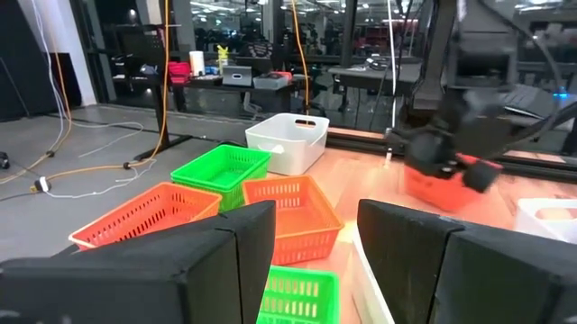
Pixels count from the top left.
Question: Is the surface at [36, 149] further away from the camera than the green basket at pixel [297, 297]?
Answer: yes

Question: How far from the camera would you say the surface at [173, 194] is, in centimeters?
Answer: 43.3cm

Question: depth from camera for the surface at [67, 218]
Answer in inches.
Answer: 68.4in

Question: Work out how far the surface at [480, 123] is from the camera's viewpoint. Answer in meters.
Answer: 0.353m

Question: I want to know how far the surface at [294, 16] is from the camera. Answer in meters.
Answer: 2.706m

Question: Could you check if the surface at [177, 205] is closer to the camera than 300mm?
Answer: no

